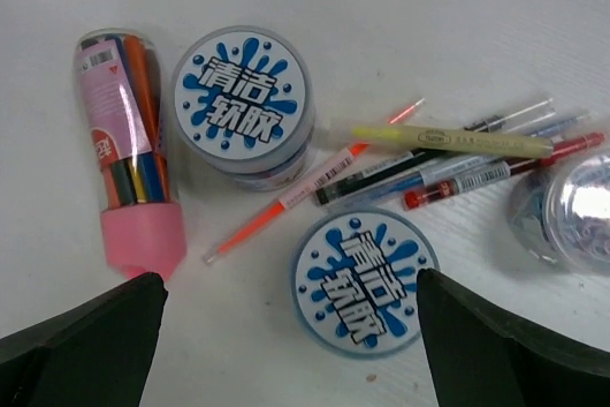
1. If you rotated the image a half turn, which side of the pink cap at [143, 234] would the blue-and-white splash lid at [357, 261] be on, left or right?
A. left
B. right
A
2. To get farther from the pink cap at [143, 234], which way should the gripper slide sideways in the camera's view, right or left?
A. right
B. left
A
